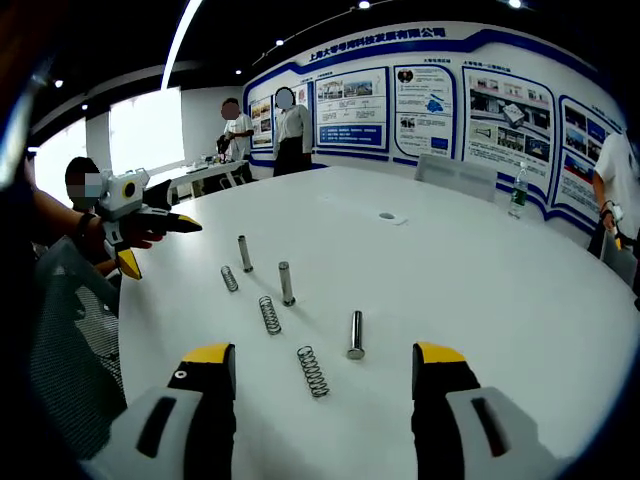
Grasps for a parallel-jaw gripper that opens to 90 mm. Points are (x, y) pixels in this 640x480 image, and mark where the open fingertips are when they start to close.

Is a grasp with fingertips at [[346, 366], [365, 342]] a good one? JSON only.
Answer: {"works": false, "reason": "slips"}

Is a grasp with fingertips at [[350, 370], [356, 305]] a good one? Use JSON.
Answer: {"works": true}

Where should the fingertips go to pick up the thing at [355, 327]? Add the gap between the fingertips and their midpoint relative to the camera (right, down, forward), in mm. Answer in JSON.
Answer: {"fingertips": [[340, 334], [372, 334]], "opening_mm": 33, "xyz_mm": [34, 91, 207]}

